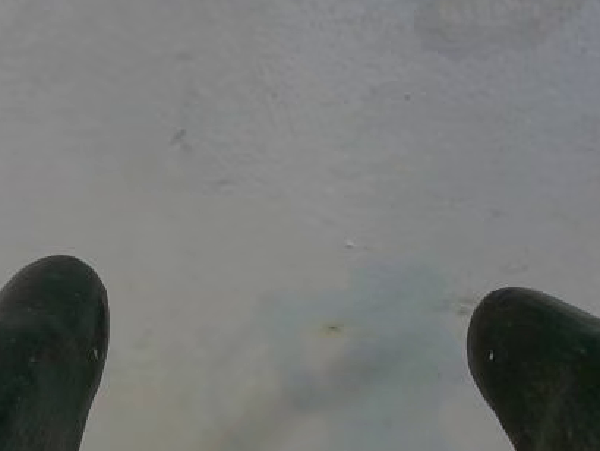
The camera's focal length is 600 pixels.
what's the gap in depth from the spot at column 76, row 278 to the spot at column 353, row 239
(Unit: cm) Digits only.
23.8

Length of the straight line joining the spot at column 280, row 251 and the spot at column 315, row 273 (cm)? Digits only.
2.6

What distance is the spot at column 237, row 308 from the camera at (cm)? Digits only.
34.8

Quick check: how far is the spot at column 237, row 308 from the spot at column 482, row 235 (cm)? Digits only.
14.5

